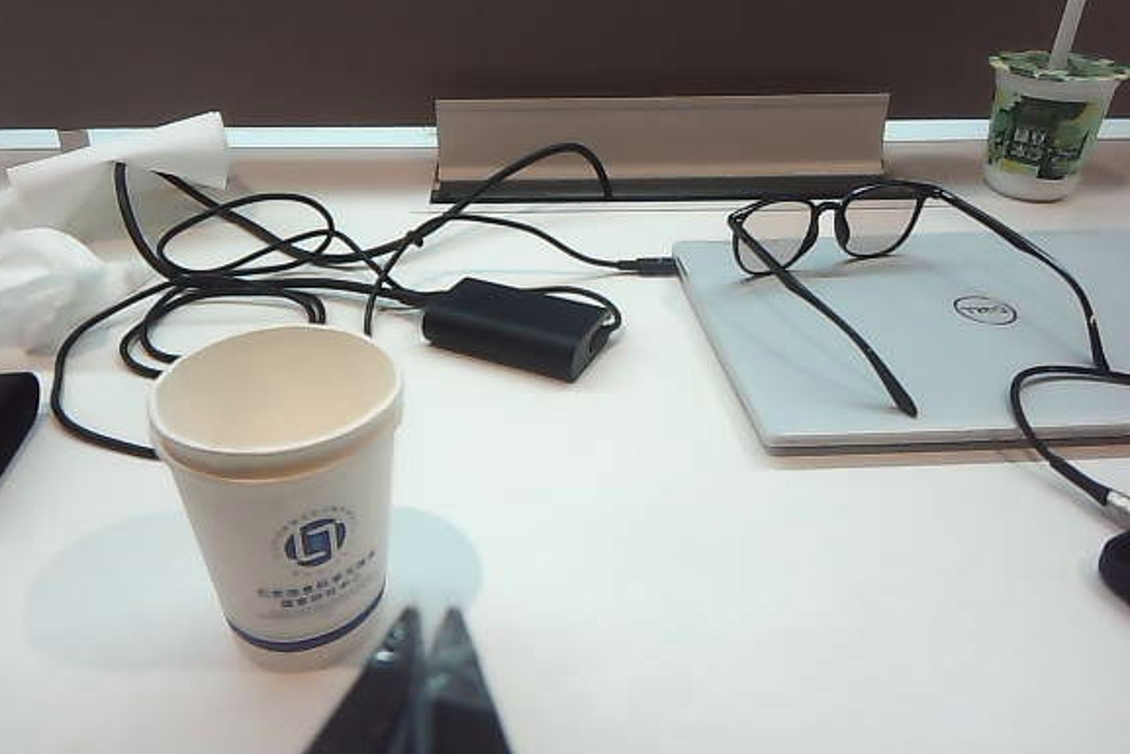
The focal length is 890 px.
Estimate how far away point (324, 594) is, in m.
0.276
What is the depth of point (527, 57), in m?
0.742
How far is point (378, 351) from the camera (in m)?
0.287
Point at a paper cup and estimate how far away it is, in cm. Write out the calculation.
Pixel: (275, 422)
Opposite edges: (253, 643), (282, 327)
Size in the image = sqrt((282 - 253)^2 + (643 - 327)^2) = 317 px
True size: about 10.2 cm
Depth = focal length * true size / size in the image = 890 * 10.2 / 317 = 28.6 cm
